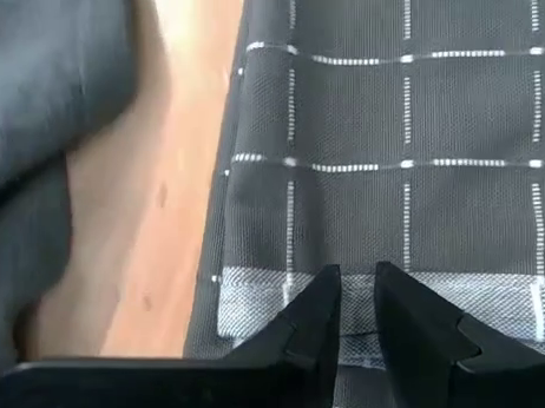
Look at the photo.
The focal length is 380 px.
How far in front of the end effector tip, along its axis, is the grey checked cloth at x=459, y=143?
11 mm
quick check: the grey checked cloth at x=459, y=143 left or right of the tool tip
right
Looking at the wrist camera feed, what's the up/down separation between the grey checked cloth at x=459, y=143 and the gripper's pointing line?
38 mm up
